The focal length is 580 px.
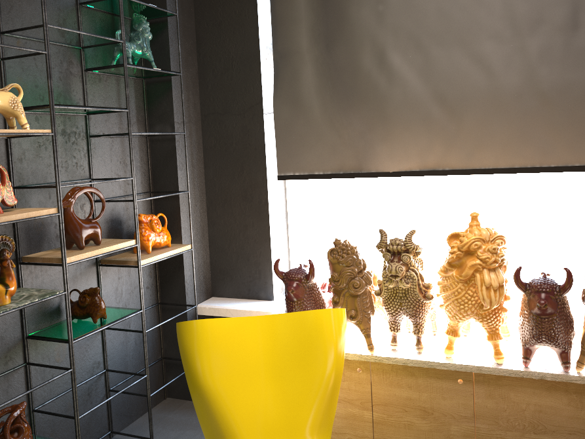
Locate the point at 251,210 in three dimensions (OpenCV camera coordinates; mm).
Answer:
(-254, -55, 3559)

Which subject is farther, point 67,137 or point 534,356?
point 67,137

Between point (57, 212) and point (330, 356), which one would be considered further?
point (57, 212)

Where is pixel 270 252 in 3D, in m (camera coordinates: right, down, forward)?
(-0.14, 0.20, 3.55)

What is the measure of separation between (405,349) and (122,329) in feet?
4.70

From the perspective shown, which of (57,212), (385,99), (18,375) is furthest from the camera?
(385,99)

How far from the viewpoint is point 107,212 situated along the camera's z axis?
3086 millimetres

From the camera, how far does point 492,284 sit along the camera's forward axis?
239 cm

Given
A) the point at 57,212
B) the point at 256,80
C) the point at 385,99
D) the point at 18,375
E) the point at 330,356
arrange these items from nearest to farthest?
the point at 330,356, the point at 57,212, the point at 18,375, the point at 385,99, the point at 256,80

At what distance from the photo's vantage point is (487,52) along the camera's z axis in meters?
2.92

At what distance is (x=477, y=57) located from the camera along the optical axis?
294cm

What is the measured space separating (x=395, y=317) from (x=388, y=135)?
101cm

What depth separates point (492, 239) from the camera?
2.41 metres

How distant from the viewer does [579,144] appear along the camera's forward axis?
9.28ft

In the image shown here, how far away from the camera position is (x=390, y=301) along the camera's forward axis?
2.68 meters

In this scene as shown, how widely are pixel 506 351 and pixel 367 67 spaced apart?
159cm

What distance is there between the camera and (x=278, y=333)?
7.21ft

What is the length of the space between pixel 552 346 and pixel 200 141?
7.42 ft

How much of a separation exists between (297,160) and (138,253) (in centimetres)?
107

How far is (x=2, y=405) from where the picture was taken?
218cm

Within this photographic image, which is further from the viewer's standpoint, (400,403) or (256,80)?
(256,80)

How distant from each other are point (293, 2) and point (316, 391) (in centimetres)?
219

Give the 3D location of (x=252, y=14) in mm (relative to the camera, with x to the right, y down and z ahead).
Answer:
(-237, -1221, 3376)
